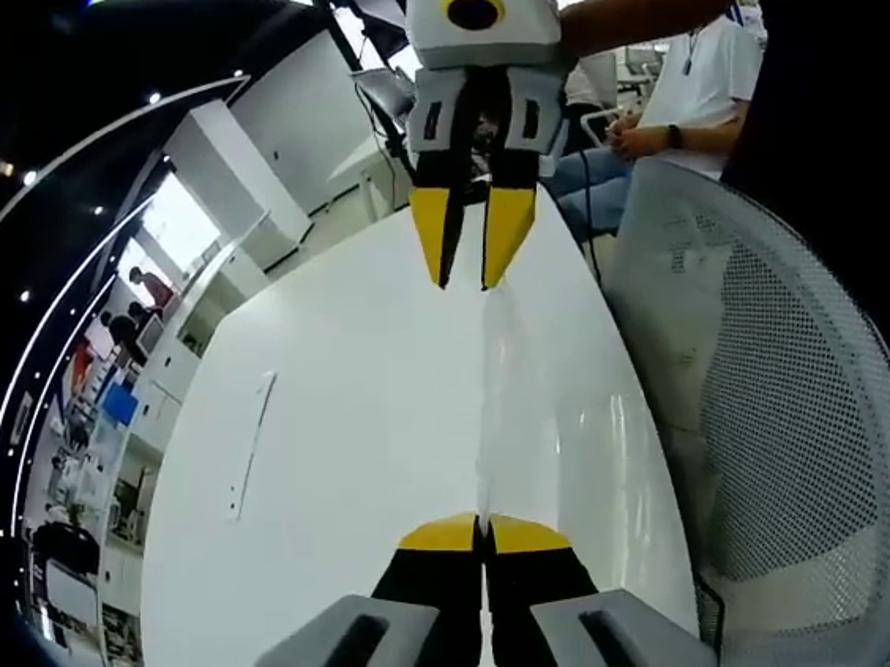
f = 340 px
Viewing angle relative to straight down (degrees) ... 50
